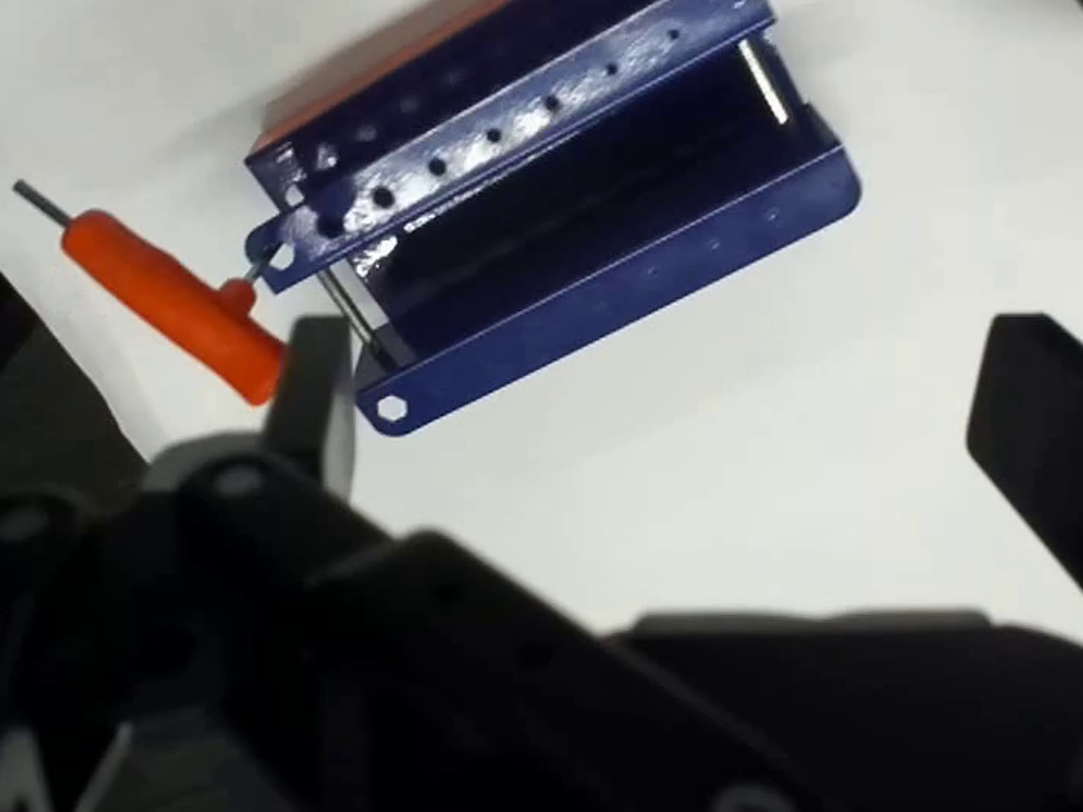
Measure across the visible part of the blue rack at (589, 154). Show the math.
Real size ≈ 12.2 cm
Edge pixels: (451, 33), (625, 324)
Size in pixels = √((625 - 451)² + (324 - 33)²) = 339 px
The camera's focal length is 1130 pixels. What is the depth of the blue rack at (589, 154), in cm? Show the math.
Depth = focal length · real size / size in pixels = 1130 · 12.2 / 339 = 40.7 cm
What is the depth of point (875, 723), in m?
0.086
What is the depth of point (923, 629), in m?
0.095
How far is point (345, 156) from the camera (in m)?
0.407
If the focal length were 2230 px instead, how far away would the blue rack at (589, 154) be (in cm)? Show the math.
Depth = focal length · real size / size in pixels = 2230 · 12.2 / 339 = 80.3 cm
